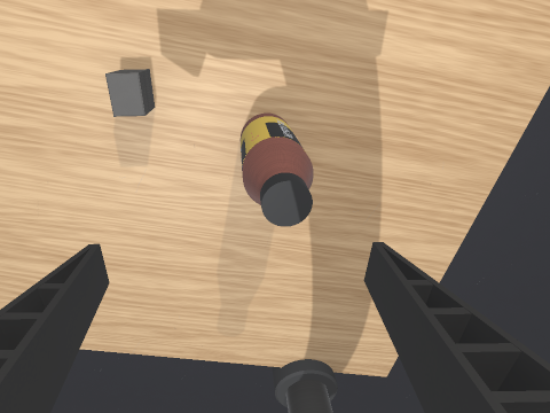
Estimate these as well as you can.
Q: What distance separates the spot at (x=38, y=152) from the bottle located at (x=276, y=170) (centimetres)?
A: It's about 24.9 centimetres.
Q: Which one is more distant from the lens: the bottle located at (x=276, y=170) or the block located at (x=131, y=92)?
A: That's the block.
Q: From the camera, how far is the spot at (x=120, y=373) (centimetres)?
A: I'd say 146.7 centimetres.
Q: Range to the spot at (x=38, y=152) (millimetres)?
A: Maybe 294 millimetres.
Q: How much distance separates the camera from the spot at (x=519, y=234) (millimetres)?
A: 1333 millimetres.
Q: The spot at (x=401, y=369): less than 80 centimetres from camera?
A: no
